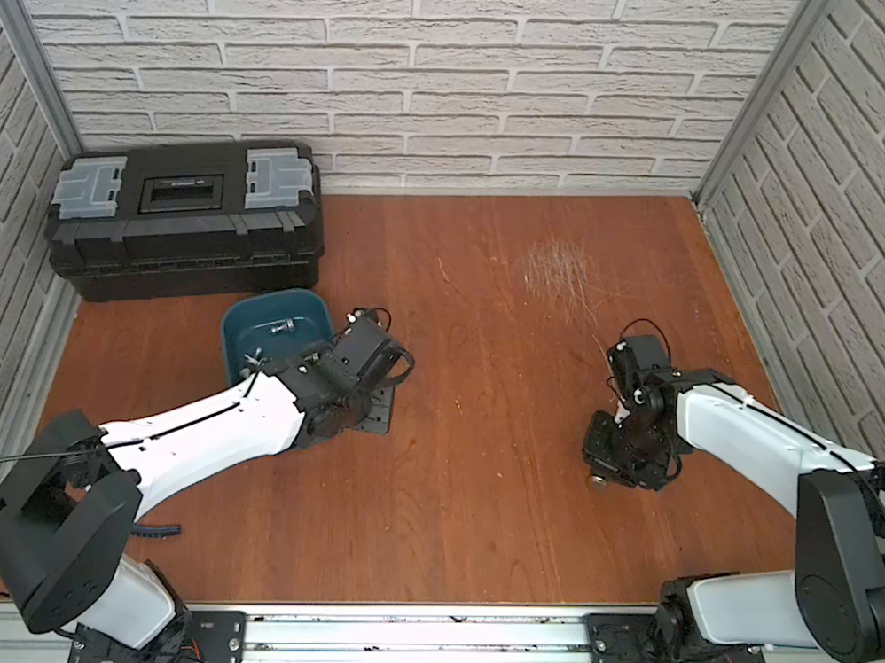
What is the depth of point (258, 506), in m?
0.86
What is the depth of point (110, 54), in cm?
104.2
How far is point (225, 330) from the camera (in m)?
0.96
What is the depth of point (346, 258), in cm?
113.6
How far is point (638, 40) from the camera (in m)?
1.02
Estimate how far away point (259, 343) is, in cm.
102.0
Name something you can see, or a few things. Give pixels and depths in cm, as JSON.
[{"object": "black plastic toolbox", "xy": [176, 219], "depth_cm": 95.3}]
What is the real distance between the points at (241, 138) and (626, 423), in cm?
79.9
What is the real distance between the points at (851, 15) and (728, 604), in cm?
80.3
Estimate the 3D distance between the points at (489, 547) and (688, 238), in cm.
68.2
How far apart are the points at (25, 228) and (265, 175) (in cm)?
40.0
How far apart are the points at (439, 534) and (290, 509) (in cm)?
20.0
